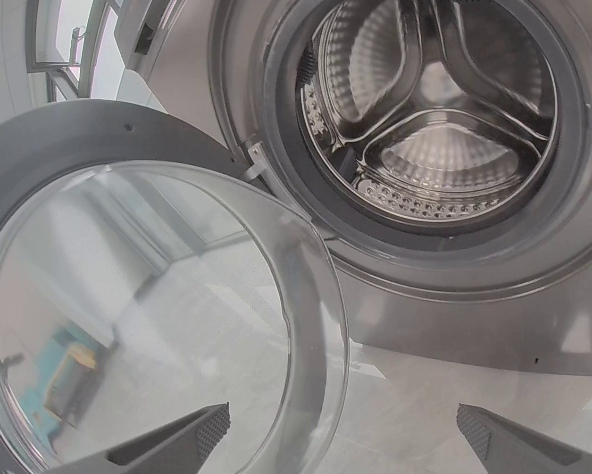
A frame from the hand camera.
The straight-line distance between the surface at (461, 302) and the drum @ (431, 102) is 37 centimetres.
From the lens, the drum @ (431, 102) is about 40 centimetres away.
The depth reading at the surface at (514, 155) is 35 centimetres.
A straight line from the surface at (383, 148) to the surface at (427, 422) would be 59 centimetres long.
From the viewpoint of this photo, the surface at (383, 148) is 53 centimetres away.
